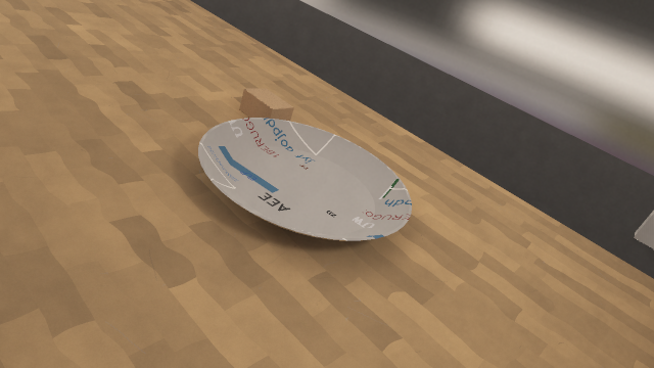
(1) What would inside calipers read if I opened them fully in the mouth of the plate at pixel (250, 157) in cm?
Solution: Approximately 23 centimeters.
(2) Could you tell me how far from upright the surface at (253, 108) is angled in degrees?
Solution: Approximately 0 deg.
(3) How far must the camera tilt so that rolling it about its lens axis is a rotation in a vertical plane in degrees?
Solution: Approximately 28 deg.
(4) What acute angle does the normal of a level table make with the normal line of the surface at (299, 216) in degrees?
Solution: Approximately 0 deg.
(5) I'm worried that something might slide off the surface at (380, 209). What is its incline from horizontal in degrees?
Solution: Approximately 31 deg.
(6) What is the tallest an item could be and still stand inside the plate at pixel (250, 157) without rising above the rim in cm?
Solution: Approximately 2 centimeters.
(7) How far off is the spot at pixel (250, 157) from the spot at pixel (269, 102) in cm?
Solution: Approximately 11 centimeters.
